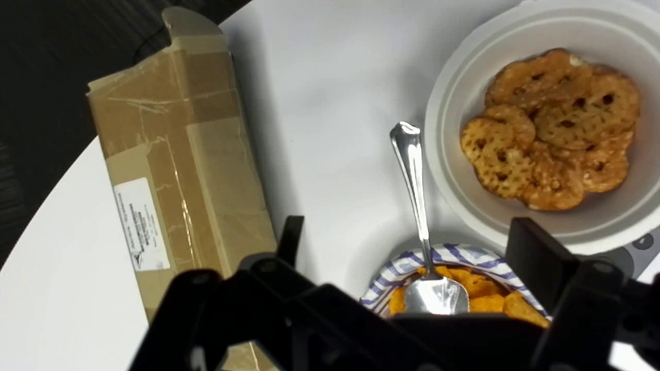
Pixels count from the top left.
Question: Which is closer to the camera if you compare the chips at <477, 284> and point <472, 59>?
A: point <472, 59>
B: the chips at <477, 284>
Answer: A

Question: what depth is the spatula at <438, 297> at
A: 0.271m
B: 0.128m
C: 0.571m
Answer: A

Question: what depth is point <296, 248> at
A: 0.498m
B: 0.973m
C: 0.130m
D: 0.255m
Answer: C

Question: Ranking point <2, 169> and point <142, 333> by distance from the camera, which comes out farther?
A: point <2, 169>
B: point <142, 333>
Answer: A

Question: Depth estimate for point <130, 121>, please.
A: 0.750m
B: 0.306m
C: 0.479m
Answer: B

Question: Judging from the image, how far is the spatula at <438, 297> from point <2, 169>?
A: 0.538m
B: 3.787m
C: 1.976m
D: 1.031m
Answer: C

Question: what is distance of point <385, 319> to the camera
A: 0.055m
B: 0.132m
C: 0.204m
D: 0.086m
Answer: D

